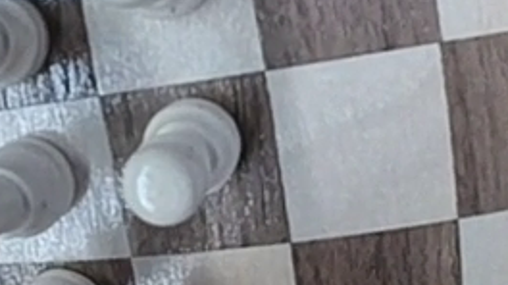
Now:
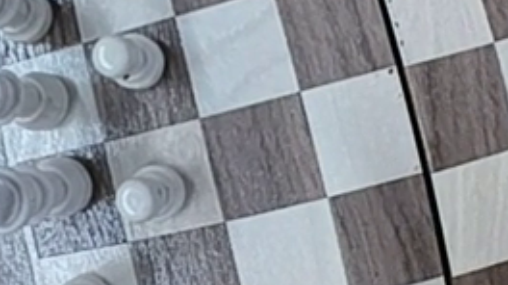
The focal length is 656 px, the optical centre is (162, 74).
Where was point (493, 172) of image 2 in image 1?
out of view
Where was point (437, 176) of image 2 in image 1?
out of view
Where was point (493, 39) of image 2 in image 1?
out of view
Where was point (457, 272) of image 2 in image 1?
out of view
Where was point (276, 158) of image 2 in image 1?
out of view
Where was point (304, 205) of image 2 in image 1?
out of view
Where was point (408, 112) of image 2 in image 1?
out of view
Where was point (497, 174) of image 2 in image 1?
out of view
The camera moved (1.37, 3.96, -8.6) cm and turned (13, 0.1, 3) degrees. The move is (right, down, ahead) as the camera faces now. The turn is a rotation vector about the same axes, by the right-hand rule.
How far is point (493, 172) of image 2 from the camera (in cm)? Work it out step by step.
Match in image 1: out of view, so can't triangulate
Depth ≈ 16.6 cm
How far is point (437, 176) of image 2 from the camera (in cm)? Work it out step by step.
Match in image 1: out of view, so can't triangulate
Depth ≈ 17.0 cm
